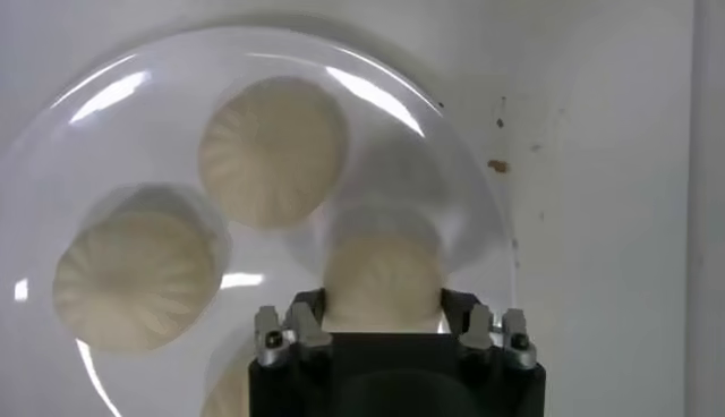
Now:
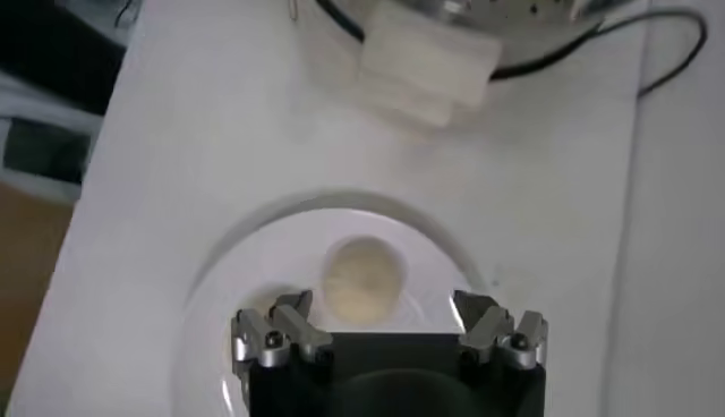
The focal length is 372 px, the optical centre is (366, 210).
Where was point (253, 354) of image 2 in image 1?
on the gripper
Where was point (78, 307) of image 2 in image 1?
out of view
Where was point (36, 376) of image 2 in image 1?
out of view
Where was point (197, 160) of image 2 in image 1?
out of view
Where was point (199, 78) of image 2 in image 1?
out of view
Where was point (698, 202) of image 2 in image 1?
out of view
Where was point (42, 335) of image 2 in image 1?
out of view
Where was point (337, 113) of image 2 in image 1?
out of view
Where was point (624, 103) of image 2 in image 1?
out of view
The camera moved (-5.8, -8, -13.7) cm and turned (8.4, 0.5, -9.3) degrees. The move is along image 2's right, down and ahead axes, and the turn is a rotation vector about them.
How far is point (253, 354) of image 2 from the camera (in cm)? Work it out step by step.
Same point in image 1: it moves with the camera, so can't triangulate
Depth by eye ≈ 14.9 cm
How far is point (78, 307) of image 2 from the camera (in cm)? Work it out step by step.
Same point in image 1: out of view, so can't triangulate
Depth by eye ≈ 34.3 cm
